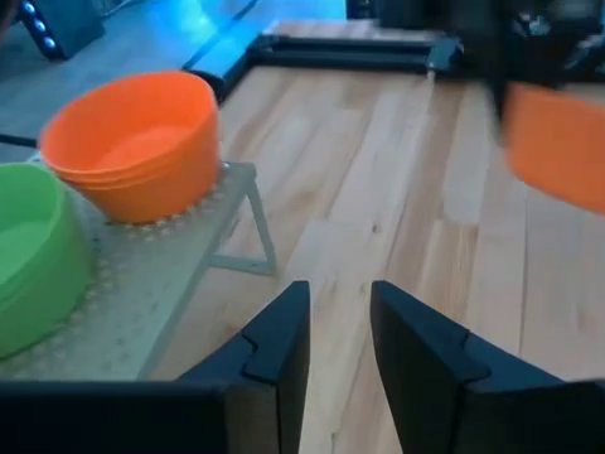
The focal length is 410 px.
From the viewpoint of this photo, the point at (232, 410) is 3.7 centimetres away.
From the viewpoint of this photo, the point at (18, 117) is 267.0 centimetres away.
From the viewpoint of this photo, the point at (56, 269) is 22.1 centimetres away.
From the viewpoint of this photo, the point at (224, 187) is 30.8 centimetres away.
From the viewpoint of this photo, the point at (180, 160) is 25.9 centimetres away.
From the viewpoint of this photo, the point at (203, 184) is 29.4 centimetres away.
